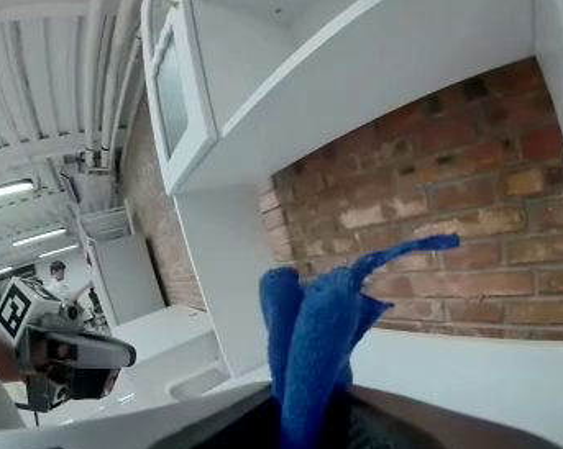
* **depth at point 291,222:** 30 inches
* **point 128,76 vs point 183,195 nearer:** point 183,195
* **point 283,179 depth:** 29 inches
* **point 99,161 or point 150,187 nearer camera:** point 150,187
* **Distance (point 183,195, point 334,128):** 15 inches
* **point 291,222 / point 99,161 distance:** 115 inches
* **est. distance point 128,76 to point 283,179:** 65 inches
